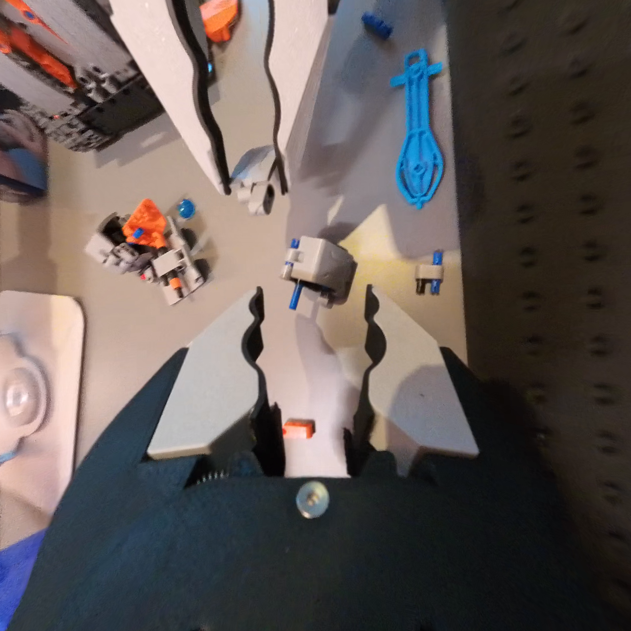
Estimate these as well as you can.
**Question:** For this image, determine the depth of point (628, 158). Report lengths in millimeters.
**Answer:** 118 millimeters

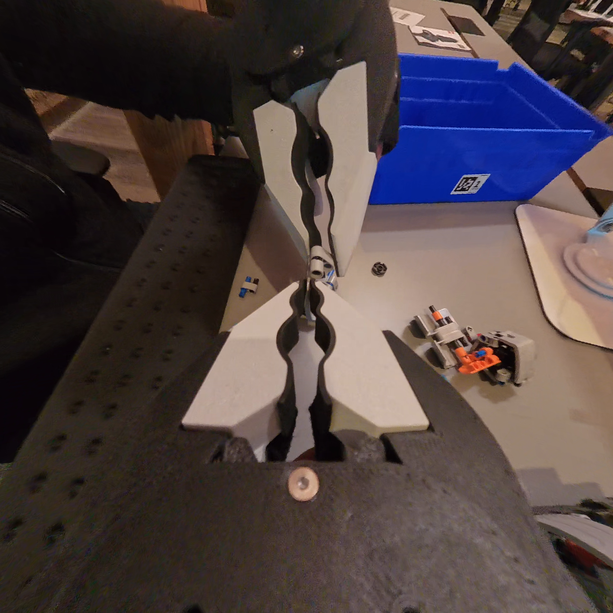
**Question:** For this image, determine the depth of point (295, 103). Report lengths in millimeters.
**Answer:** 156 millimeters

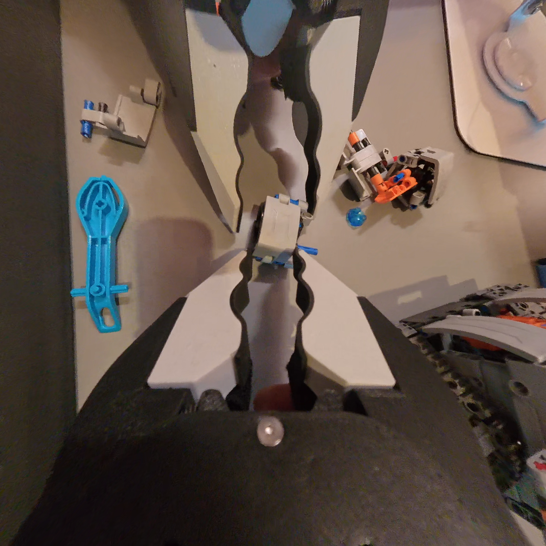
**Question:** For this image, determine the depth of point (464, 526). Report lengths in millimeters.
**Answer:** 38 millimeters

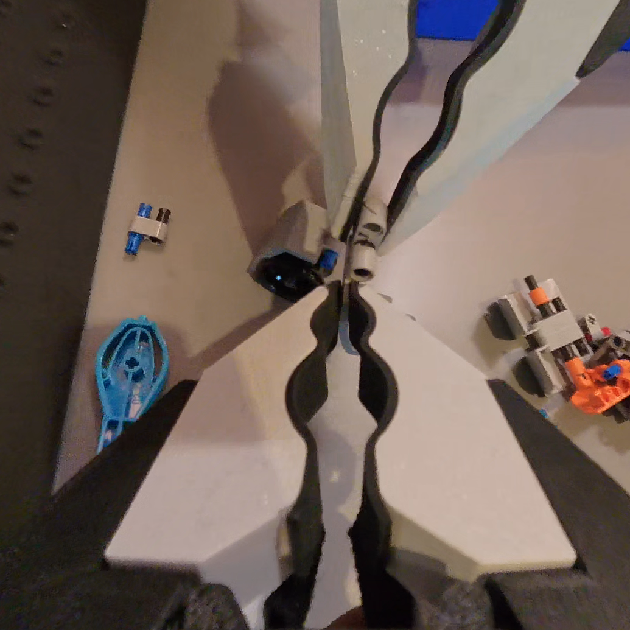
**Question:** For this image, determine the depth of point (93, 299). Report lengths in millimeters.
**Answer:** 208 millimeters

